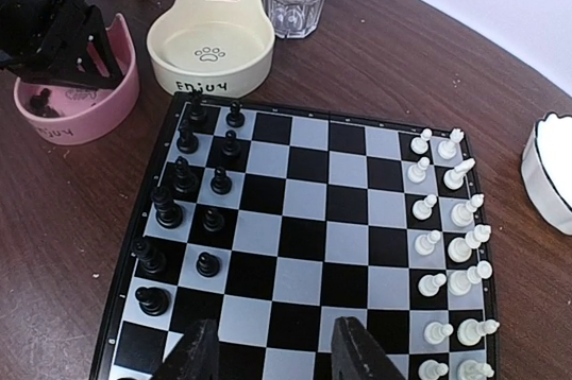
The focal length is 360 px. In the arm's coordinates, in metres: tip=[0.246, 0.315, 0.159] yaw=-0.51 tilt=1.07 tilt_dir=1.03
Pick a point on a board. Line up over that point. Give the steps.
Board: pixel (313, 247)
Where the gripper would land: (264, 361)
Offset right in the picture ≈ 0.034 m
Offset up in the picture ≈ 0.079 m
Picture right, in the arm's axes = (cos(yaw), sin(yaw)) = (cos(-0.51), sin(-0.51)) = (0.873, -0.488)
Picture up, in the arm's axes = (-sin(yaw), cos(yaw)) = (0.488, 0.873)
Move = offset right × picture right + offset up × picture up = 0.034 × (0.873, -0.488) + 0.079 × (0.488, 0.873) = (0.068, 0.052) m
Goal = tip + move = (0.246, 0.315) + (0.068, 0.052) = (0.314, 0.367) m
Length of the move = √(0.068² + 0.052²) = 0.086 m
Already lined up (within 0.02 m)? 0.086 ≥ 0.02, so no
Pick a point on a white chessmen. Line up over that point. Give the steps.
White chessmen: pixel (448, 147)
Where the gripper would land: (264, 361)
Offset right in the picture ≈ 0.164 m
Offset up in the picture ≈ 0.164 m
Picture right, in the arm's axes = (cos(yaw), sin(yaw)) = (cos(-0.51), sin(-0.51)) = (0.873, -0.488)
Picture up, in the arm's axes = (-sin(yaw), cos(yaw)) = (0.488, 0.873)
Move = offset right × picture right + offset up × picture up = 0.164 × (0.873, -0.488) + 0.164 × (0.488, 0.873) = (0.223, 0.063) m
Goal = tip + move = (0.246, 0.315) + (0.223, 0.063) = (0.469, 0.378) m
Length of the move = √(0.223² + 0.063²) = 0.232 m
Already lined up (within 0.02 m)? 0.232 ≥ 0.02, so no
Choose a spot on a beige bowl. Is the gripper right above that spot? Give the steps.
Beige bowl: pixel (212, 45)
Where the gripper would land: (264, 361)
Offset right in the picture ≈ -0.056 m
Offset up in the picture ≈ 0.299 m
Picture right, in the arm's axes = (cos(yaw), sin(yaw)) = (cos(-0.51), sin(-0.51)) = (0.873, -0.488)
Picture up, in the arm's axes = (-sin(yaw), cos(yaw)) = (0.488, 0.873)
Move = offset right × picture right + offset up × picture up = -0.056 × (0.873, -0.488) + 0.299 × (0.488, 0.873) = (0.097, 0.288) m
Goal = tip + move = (0.246, 0.315) + (0.097, 0.288) = (0.343, 0.603) m
Length of the move = √(0.097² + 0.288²) = 0.304 m
Lined up (within 0.02 m)? 0.304 ≥ 0.02, so no
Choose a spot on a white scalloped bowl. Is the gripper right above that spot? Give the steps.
White scalloped bowl: pixel (564, 156)
Where the gripper would land: (264, 361)
Offset right in the picture ≈ 0.337 m
Offset up in the picture ≈ 0.163 m
Picture right, in the arm's axes = (cos(yaw), sin(yaw)) = (cos(-0.51), sin(-0.51)) = (0.873, -0.488)
Picture up, in the arm's axes = (-sin(yaw), cos(yaw)) = (0.488, 0.873)
Move = offset right × picture right + offset up × picture up = 0.337 × (0.873, -0.488) + 0.163 × (0.488, 0.873) = (0.374, -0.022) m
Goal = tip + move = (0.246, 0.315) + (0.374, -0.022) = (0.620, 0.293) m
Length of the move = √(0.374² + (-0.022)²) = 0.375 m
Lined up (within 0.02 m)? 0.375 ≥ 0.02, so no
